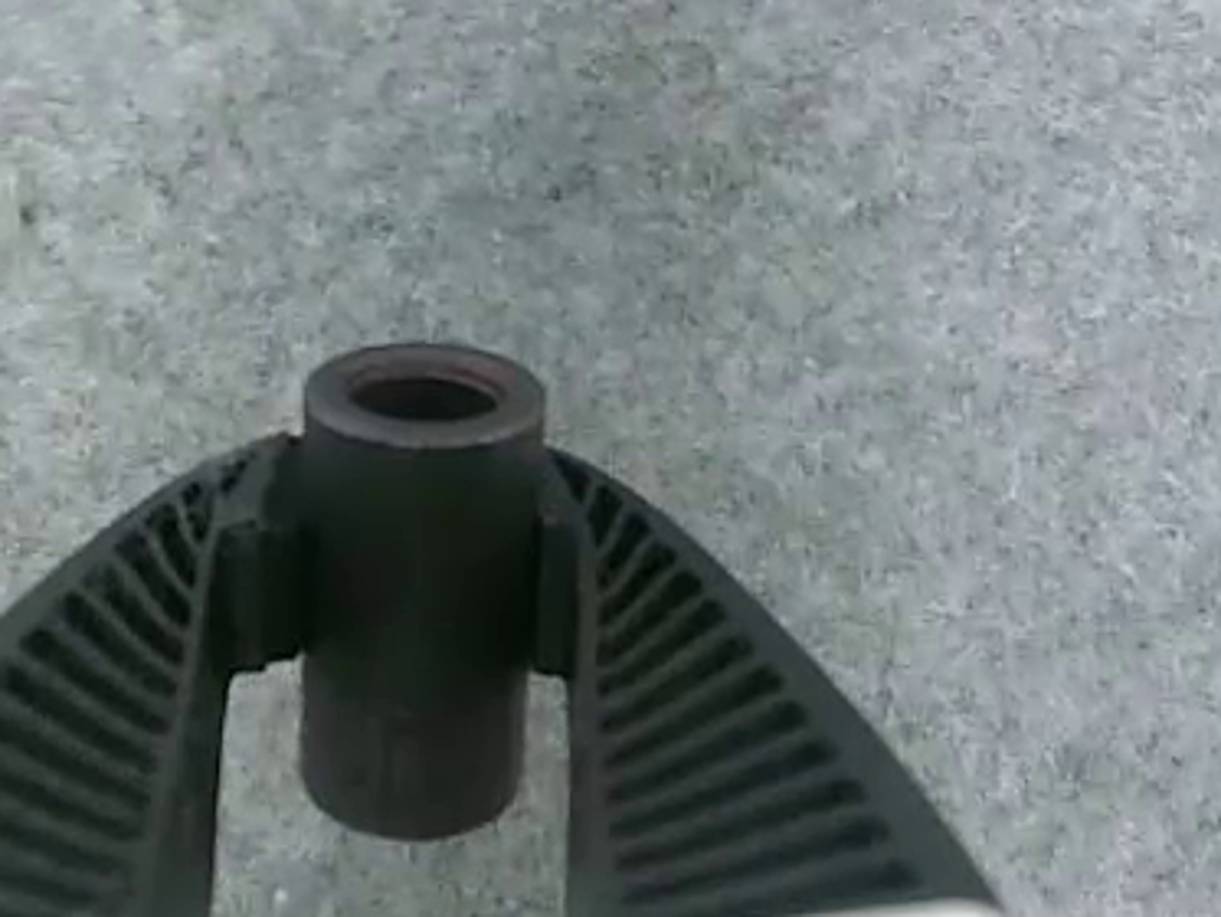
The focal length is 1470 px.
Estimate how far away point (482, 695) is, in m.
0.13
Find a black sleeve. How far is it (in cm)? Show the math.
Location: (420, 555)
Opposite edges: (422, 345), (422, 836)
Size in pixels = 836 - 345 = 491 px
Real size ≈ 4.5 cm
Distance = focal length · real size / size in pixels = 1470 · 4.5 / 491 = 13.5 cm
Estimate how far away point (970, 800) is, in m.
0.26
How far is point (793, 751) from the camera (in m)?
0.10
